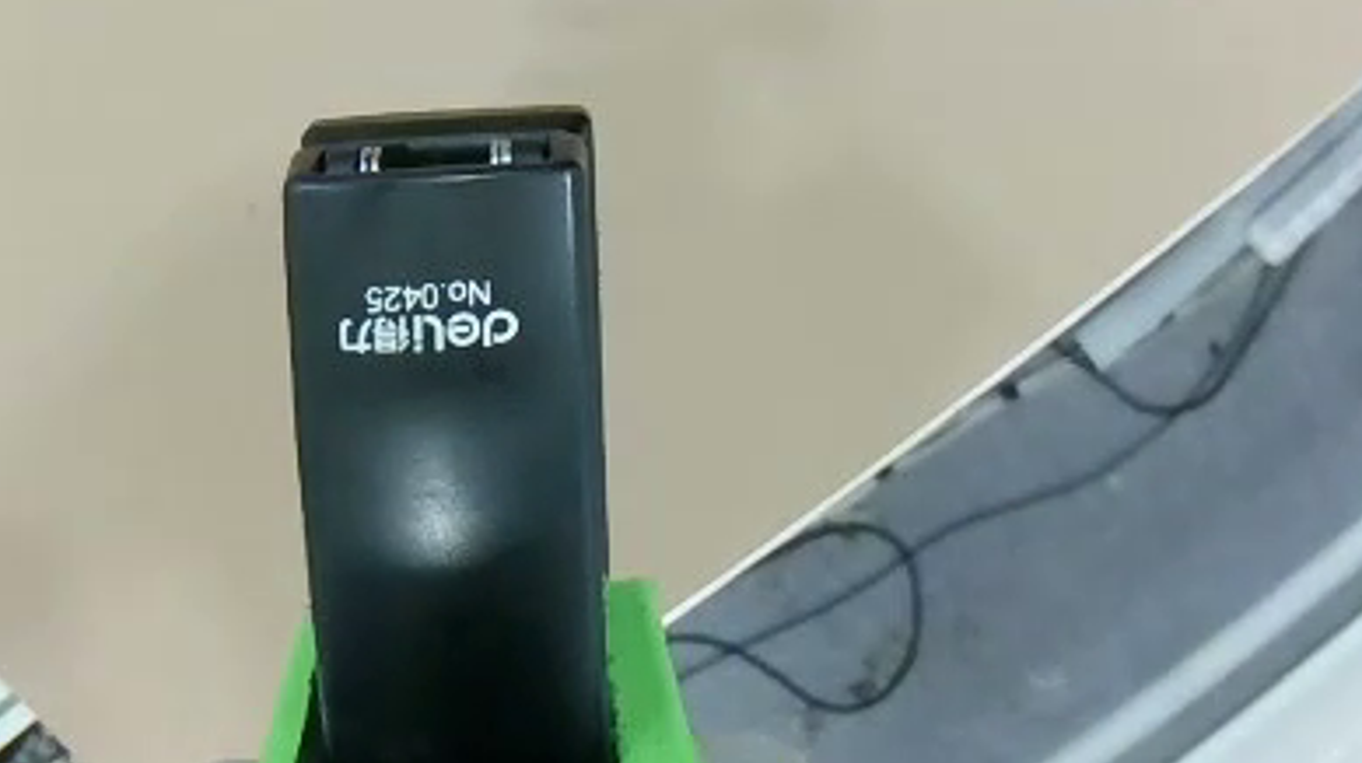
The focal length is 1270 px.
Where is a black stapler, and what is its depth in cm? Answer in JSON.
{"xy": [442, 593], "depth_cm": 11.1}
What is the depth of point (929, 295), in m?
0.38
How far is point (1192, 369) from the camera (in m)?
1.38
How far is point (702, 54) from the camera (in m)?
0.36
